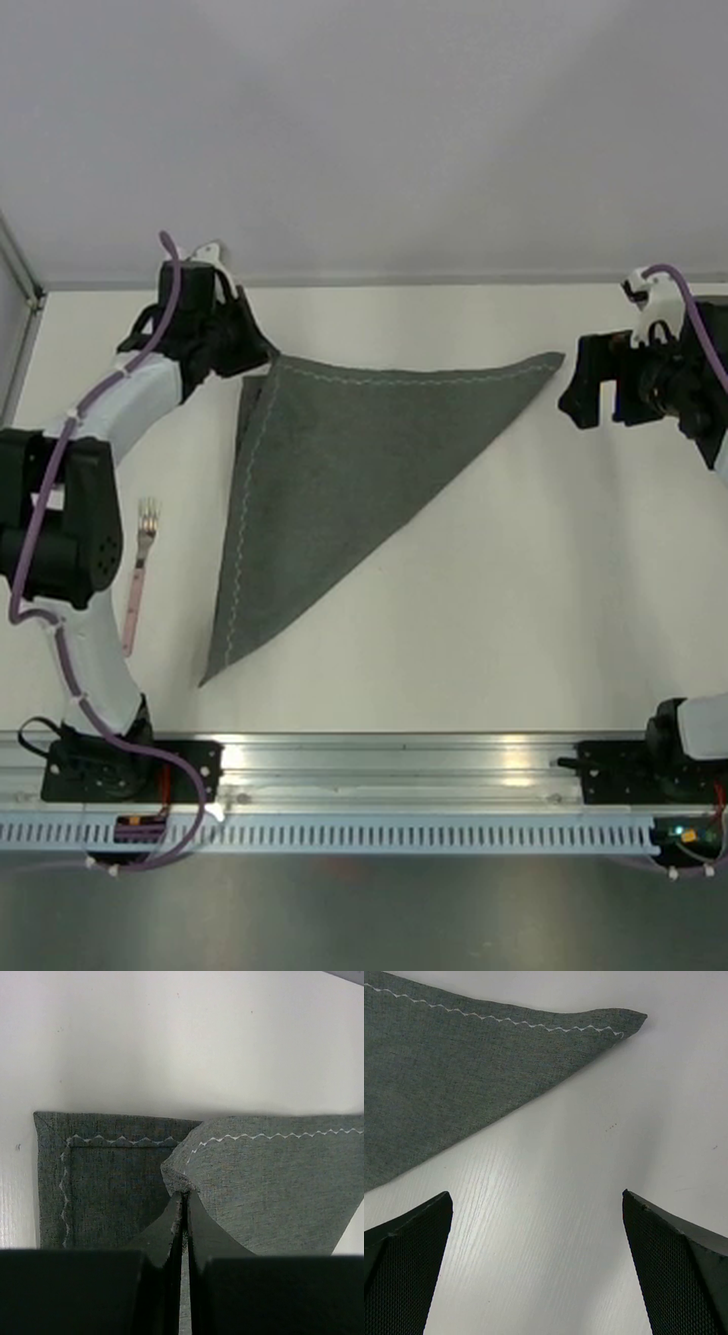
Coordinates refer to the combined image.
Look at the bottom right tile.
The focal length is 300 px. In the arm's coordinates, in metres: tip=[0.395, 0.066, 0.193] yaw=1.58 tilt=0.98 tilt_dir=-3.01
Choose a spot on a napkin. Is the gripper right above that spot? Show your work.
Napkin: at (413, 1070)
Spot straight below the gripper: (567, 1189)
Gap right in the image ≈ -0.189 m
Gap up in the image ≈ 0.149 m
Image right, in the arm's axes = (cos(yaw), sin(yaw)) = (cos(1.58), sin(1.58)) = (-0.009, 1.000)
Image up, in the arm's axes = (-sin(yaw), cos(yaw)) = (-1.000, -0.009)
Move = gap right · image right + gap up · image up = -0.189 · (-0.009, 1.000) + 0.149 · (-1.000, -0.009) = (-0.147, -0.190) m
New position = tip + move = (0.395, 0.066) + (-0.147, -0.190) = (0.248, -0.124) m
Length of the move = √((-0.147)² + (-0.190)²) = 0.240 m
Lined up (within 0.02 m)? 0.240 ≥ 0.02, so no
